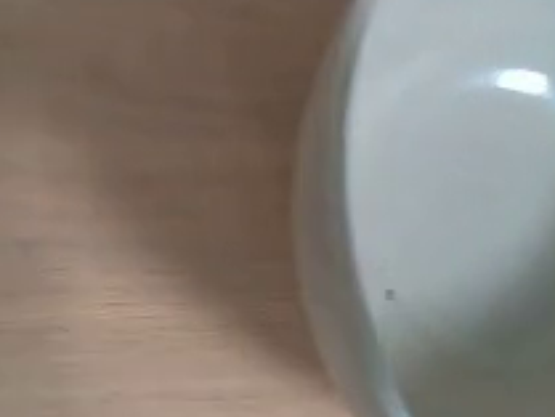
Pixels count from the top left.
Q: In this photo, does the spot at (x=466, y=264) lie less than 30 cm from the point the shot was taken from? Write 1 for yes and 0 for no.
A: 1
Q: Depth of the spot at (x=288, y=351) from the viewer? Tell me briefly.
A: It's roughly 16.5 cm from the lens.
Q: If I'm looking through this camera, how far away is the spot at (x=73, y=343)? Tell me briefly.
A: It's roughly 15.1 cm from the lens.
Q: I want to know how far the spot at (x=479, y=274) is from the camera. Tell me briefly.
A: Around 18.0 cm.
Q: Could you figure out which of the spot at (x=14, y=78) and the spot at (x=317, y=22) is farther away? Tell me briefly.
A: The spot at (x=317, y=22), by depth.
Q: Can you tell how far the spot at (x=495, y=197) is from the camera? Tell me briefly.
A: Its depth is about 18.3 cm.
